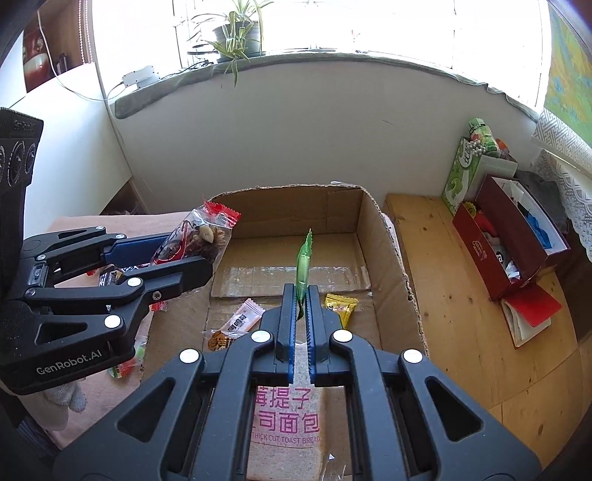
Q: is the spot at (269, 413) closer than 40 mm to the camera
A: nope
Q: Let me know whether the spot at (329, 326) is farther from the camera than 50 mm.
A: yep
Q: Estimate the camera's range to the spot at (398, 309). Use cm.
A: 14.2
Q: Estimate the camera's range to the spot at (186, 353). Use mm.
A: 63
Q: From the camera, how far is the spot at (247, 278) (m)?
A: 0.217
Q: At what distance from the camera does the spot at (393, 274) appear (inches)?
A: 6.1
